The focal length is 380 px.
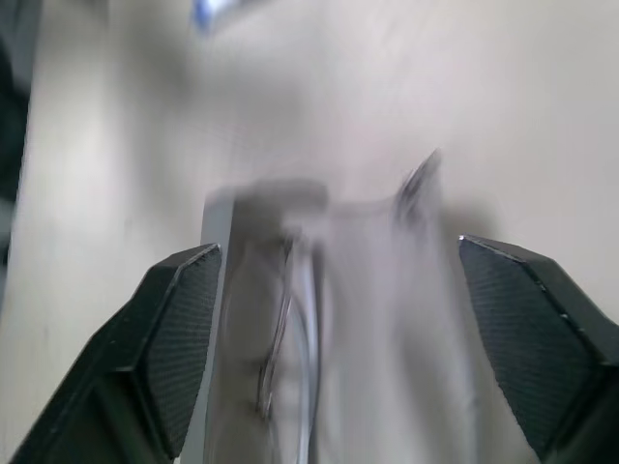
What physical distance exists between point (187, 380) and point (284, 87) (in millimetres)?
183

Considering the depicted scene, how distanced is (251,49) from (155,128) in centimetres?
7.5

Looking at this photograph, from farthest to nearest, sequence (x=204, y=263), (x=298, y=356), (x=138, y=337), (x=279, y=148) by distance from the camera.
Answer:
(x=279, y=148) > (x=298, y=356) > (x=204, y=263) > (x=138, y=337)

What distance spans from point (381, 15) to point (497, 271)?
0.643 feet

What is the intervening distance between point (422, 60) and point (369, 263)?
0.387ft

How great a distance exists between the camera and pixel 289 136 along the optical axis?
207 mm

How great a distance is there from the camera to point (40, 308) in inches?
7.87

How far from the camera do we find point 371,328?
16.5 centimetres

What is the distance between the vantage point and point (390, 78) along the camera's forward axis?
208mm

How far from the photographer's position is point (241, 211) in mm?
195

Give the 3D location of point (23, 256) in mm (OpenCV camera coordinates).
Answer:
(-159, 14, 212)

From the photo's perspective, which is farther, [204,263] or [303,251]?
[303,251]

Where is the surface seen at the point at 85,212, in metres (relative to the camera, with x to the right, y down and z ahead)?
(-0.125, -0.011, 0.215)

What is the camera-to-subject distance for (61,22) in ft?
0.894

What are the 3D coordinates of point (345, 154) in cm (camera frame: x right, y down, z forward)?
(2.0, -4.0, 19.7)

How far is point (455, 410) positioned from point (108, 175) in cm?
21.3

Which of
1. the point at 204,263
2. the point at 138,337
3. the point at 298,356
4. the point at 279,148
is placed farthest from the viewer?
the point at 279,148

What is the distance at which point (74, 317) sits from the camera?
19.4cm

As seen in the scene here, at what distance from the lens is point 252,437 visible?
159mm

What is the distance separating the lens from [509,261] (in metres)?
0.078

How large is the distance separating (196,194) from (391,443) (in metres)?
0.149

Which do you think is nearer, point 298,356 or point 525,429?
point 525,429

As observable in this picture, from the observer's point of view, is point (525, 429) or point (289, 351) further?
point (289, 351)
